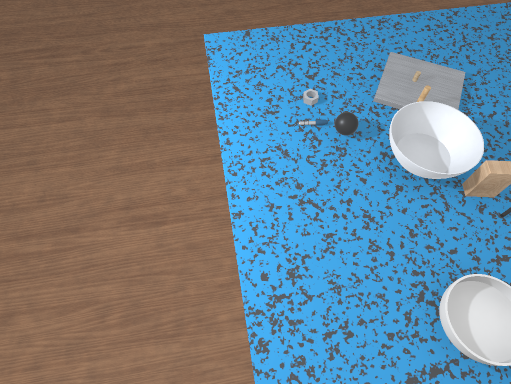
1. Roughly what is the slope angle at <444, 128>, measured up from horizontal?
58 degrees.
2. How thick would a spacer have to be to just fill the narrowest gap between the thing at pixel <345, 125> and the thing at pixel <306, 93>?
5.9cm.
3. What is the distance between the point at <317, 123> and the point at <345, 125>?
5.3cm.
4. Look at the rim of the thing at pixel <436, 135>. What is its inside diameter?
13.8cm.
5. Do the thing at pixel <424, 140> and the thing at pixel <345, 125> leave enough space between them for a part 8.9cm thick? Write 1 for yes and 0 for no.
0
